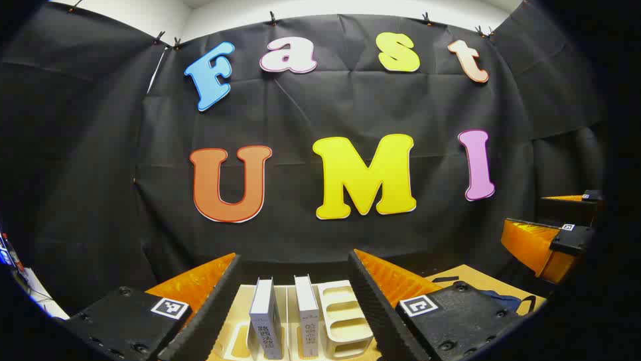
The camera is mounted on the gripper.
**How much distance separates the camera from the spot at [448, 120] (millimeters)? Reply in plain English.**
The estimated depth of the spot at [448, 120] from the camera is 514 mm.

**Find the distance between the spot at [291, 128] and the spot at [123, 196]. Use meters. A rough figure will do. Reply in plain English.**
The distance separating the spot at [291, 128] and the spot at [123, 196] is roughly 0.47 m.

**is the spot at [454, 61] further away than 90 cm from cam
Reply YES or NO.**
NO

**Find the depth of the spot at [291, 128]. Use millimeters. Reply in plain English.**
In this image, the depth of the spot at [291, 128] is roughly 460 mm.

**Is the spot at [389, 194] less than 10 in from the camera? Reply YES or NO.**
NO

